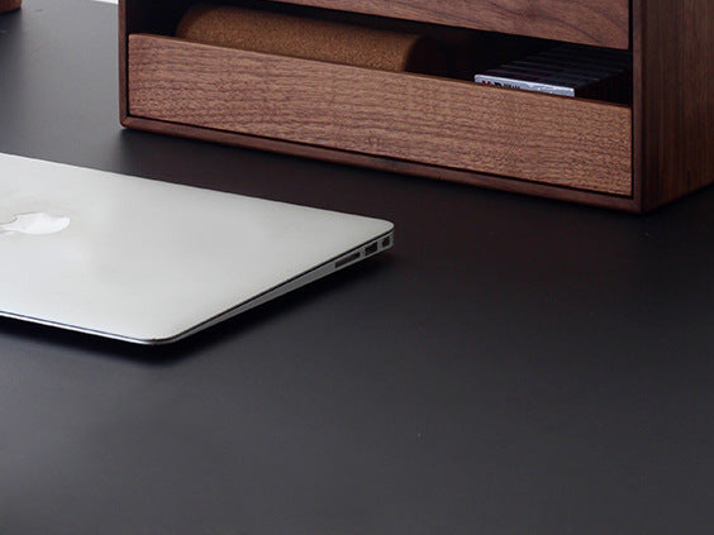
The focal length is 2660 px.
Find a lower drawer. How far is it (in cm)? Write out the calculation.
Pixel: (381, 114)
Edges: (131, 76), (628, 152)
Size in the image = √((628 - 131)² + (152 - 76)²) = 503 px
True size ≈ 29.6 cm
Distance from the camera = focal length × true size / size in the image = 2660 × 29.6 / 503 = 156.5 cm
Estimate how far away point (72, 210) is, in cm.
147.2
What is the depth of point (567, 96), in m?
1.506
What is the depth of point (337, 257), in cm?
140.7
